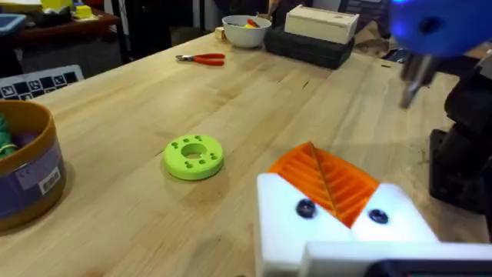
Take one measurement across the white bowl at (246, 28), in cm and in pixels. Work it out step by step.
Real size ~ 12.5 cm
Opposite edges: (224, 31), (266, 31)
Size in pixels = 266 - 224 = 42 px
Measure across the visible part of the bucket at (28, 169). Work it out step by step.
Real size ~ 14.4 cm
Opposite edges: (33, 102), (33, 219)
Size in pixels = 219 - 102 = 117 px
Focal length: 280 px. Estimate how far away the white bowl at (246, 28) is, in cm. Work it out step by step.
Distance from the camera = focal length * real size / size in pixels = 280 * 12.5 / 42 = 83.3 cm
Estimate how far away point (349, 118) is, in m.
0.572
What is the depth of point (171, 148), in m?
0.420
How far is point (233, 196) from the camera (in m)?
0.379
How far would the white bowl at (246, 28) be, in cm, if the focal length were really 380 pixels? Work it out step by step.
Distance from the camera = focal length * real size / size in pixels = 380 * 12.5 / 42 = 113.1 cm
